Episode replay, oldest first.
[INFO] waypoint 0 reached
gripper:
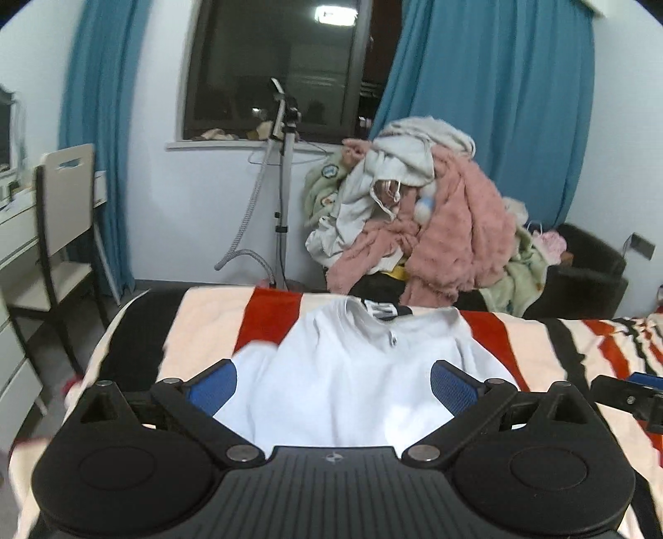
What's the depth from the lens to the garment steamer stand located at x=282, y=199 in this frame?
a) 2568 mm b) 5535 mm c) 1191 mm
c

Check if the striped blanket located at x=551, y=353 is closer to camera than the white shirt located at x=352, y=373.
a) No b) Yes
a

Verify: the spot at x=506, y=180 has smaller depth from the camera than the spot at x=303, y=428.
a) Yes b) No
b

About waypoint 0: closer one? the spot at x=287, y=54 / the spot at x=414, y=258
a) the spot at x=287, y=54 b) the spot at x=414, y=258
b

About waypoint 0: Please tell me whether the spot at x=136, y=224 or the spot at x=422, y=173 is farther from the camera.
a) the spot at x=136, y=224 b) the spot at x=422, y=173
a

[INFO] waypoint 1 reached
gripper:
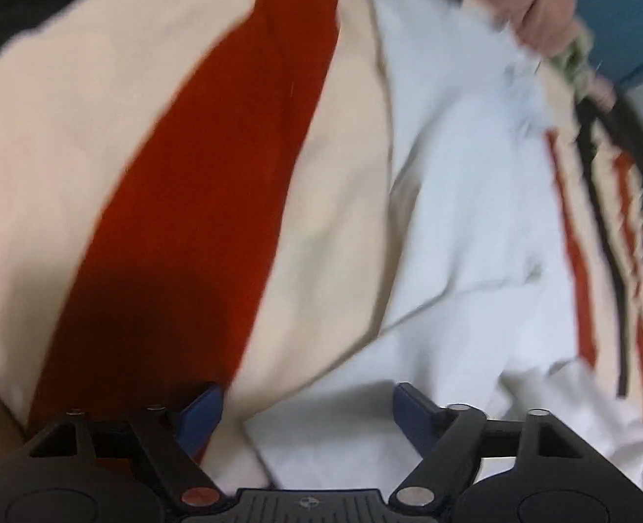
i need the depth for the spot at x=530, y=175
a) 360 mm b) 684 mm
a

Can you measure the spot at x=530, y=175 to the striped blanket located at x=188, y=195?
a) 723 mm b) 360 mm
b

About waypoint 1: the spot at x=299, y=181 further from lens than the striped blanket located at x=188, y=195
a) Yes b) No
a

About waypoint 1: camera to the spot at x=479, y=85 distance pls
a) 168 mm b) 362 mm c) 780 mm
b

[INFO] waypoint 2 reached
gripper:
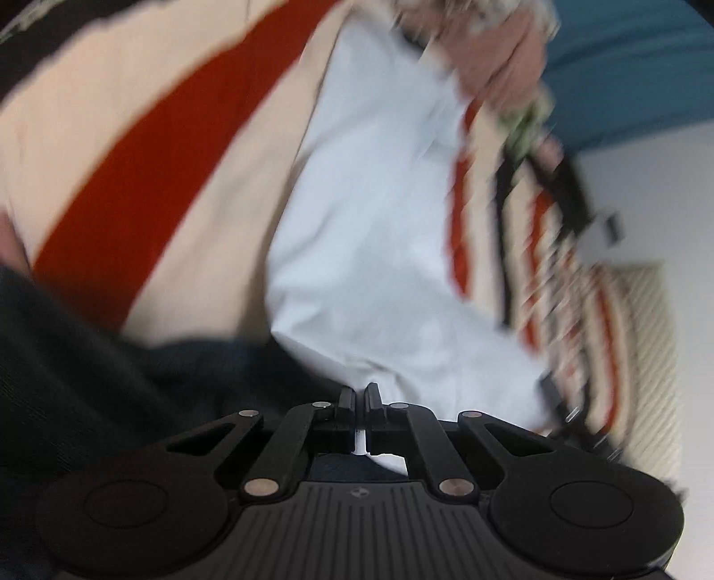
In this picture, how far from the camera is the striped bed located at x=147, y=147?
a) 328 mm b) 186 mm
b

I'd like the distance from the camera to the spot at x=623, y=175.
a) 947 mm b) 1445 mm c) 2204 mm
b

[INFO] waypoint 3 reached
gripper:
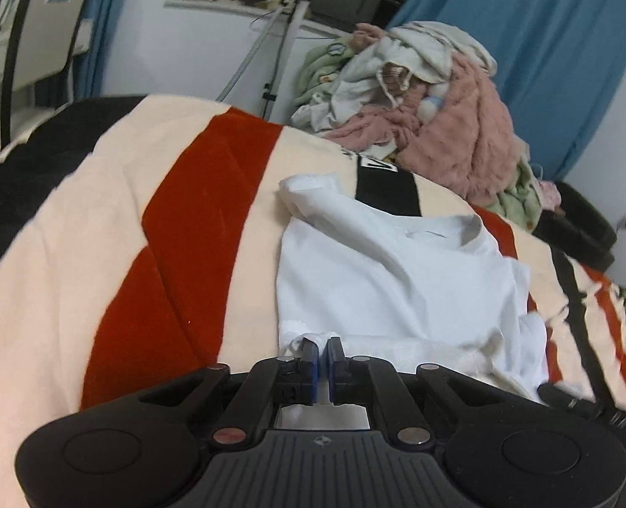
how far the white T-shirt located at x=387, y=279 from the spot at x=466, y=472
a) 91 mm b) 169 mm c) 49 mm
b

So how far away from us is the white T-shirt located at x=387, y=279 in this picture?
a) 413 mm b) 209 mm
b

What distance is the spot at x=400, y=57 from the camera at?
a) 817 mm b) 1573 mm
a

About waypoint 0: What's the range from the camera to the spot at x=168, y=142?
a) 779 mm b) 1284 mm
b

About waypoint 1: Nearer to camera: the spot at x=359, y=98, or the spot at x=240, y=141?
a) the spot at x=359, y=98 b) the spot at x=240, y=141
b

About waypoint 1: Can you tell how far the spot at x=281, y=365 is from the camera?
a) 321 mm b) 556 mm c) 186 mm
c

